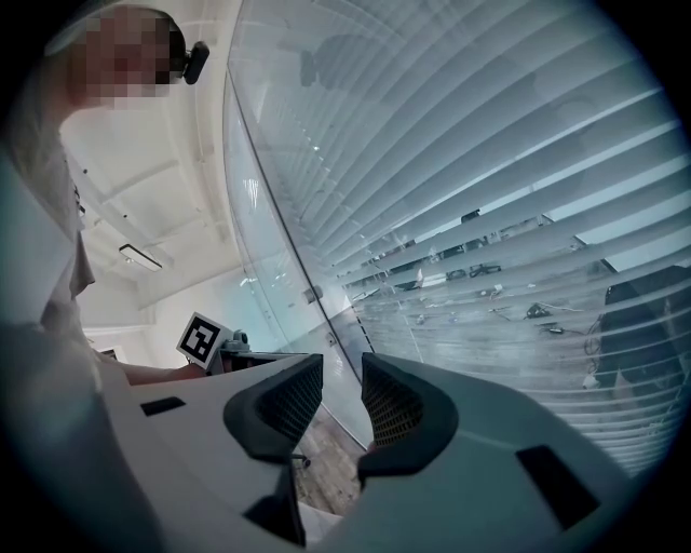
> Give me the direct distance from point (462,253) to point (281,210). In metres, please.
0.348 metres
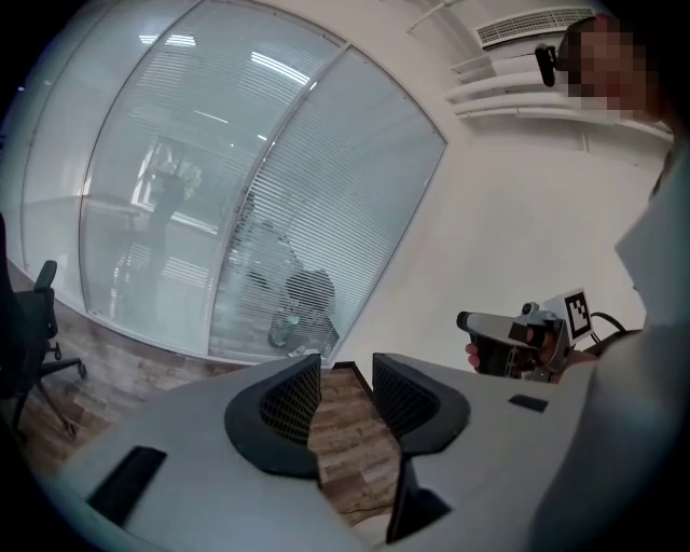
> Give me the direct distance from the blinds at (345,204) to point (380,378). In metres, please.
1.028 metres
